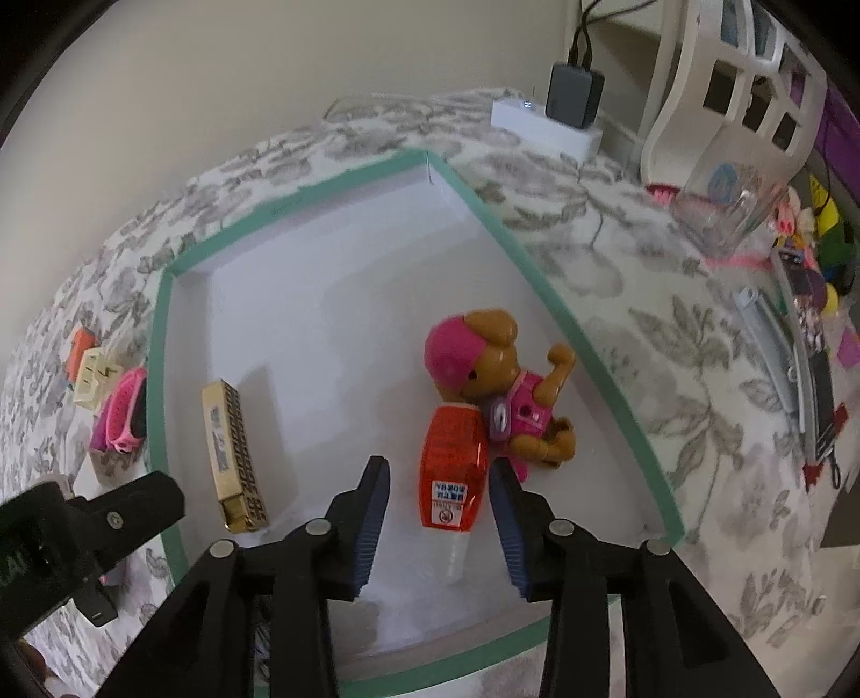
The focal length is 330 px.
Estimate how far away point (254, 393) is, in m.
0.170
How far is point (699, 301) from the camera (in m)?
0.180
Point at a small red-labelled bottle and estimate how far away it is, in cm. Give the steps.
Pixel: (452, 481)
Opposite edges: (419, 488), (482, 495)
Size in pixels = √((482 − 419)² + (495 − 488)²) = 63 px
Real size ≈ 2.5 cm
Distance = focal length × real size ÷ size in pixels = 330 × 2.5 ÷ 63 = 13.1 cm
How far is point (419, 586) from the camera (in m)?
0.128
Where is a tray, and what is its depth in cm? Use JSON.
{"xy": [312, 304], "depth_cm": 19.1}
